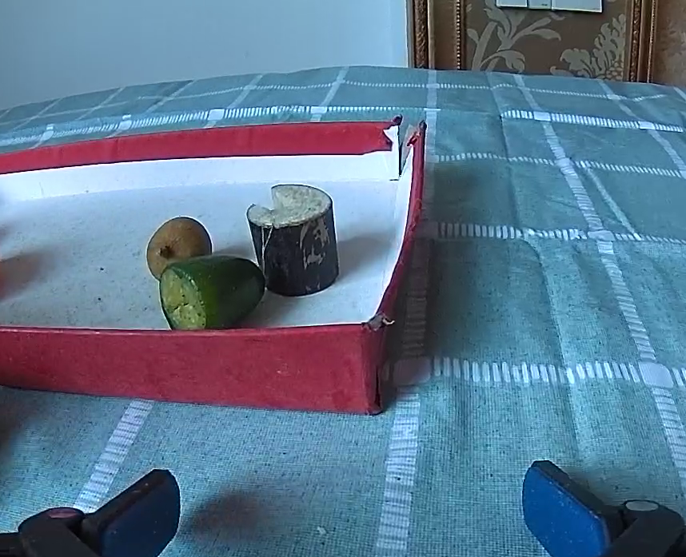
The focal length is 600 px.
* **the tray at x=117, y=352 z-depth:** 7.1 inches
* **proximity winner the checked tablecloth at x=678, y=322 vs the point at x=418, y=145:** the checked tablecloth at x=678, y=322
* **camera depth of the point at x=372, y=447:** 6.8 inches
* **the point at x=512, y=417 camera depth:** 7.1 inches
